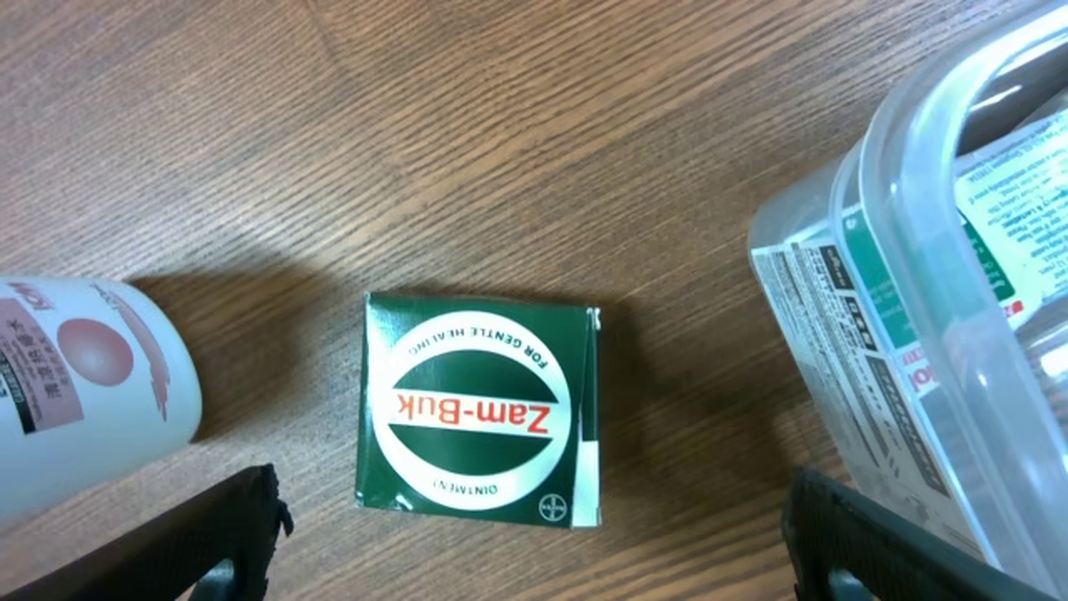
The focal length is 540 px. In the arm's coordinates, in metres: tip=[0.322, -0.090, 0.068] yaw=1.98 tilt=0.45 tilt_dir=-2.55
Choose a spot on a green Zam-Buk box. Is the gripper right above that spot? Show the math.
Green Zam-Buk box: at (483, 411)
Where the gripper would land: (549, 422)
Offset right in the picture ≈ -0.019 m
Offset up in the picture ≈ 0.003 m
Picture right, in the arm's axes = (cos(yaw), sin(yaw)) = (cos(1.98), sin(1.98)) = (-0.398, 0.917)
Picture up, in the arm's axes = (-sin(yaw), cos(yaw)) = (-0.917, -0.398)
Move = offset right × picture right + offset up × picture up = -0.019 × (-0.398, 0.917) + 0.003 × (-0.917, -0.398) = (0.005, -0.019) m
Goal = tip + move = (0.322, -0.090) + (0.005, -0.019) = (0.327, -0.109) m
Length of the move = √(0.005² + (-0.019)²) = 0.01965 m
Lined up (within 0.02 m)? 0.01965 < 0.02, so yes
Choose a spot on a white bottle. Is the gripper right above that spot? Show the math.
White bottle: at (75, 393)
Where the gripper would land: (549, 422)
Offset right in the picture ≈ -0.119 m
Offset up in the picture ≈ 0.009 m
Picture right, in the arm's axes = (cos(yaw), sin(yaw)) = (cos(1.98), sin(1.98)) = (-0.398, 0.917)
Picture up, in the arm's axes = (-sin(yaw), cos(yaw)) = (-0.917, -0.398)
Move = offset right × picture right + offset up × picture up = -0.119 × (-0.398, 0.917) + 0.009 × (-0.917, -0.398) = (0.039, -0.113) m
Goal = tip + move = (0.322, -0.090) + (0.039, -0.113) = (0.361, -0.203) m
Length of the move = √(0.039² + (-0.113)²) = 0.120 m
Lined up (within 0.02 m)? 0.120 ≥ 0.02, so no
